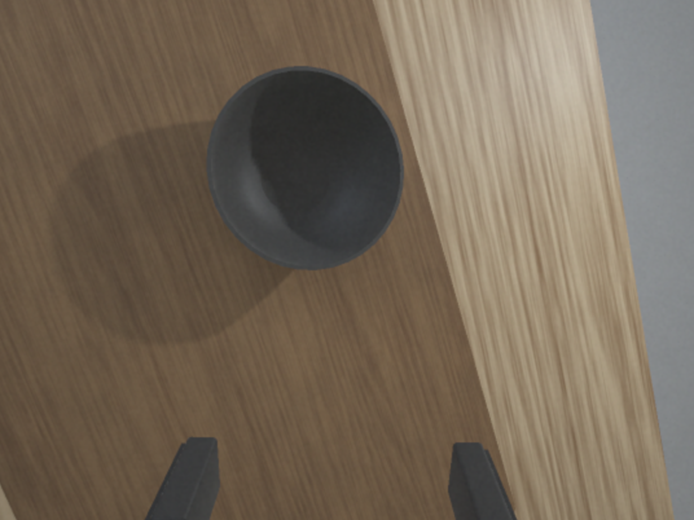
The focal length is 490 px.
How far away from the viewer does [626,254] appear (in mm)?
523

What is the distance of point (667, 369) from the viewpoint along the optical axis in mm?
1723

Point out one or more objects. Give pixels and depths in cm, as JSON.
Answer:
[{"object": "bowl", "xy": [304, 167], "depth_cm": 40.8}]

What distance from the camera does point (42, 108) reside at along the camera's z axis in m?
0.353

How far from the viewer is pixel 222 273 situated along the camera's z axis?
1.297 feet

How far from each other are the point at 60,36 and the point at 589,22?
1.565ft

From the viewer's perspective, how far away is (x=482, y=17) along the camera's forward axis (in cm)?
45.8

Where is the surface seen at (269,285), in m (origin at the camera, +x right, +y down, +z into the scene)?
(-0.064, 0.021, 0.408)

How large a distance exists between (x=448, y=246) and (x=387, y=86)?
0.154 metres

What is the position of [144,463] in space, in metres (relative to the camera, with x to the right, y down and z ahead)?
(-0.158, 0.160, 0.383)

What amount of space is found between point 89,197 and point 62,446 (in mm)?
187

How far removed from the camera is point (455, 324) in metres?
0.463

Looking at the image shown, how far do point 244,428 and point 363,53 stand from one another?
33.3 centimetres

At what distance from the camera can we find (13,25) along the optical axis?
0.346m

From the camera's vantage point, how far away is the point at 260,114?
1.243ft
